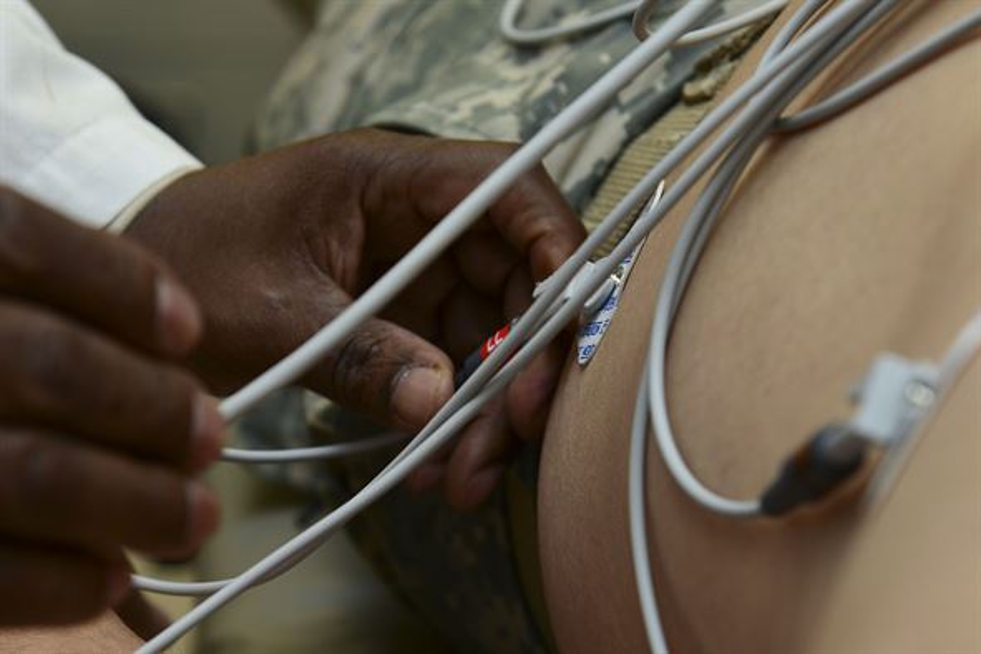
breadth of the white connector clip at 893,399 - 16 millimeters.
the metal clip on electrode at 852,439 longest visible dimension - 51 millimeters.
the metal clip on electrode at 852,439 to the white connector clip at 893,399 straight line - 13 millimeters.
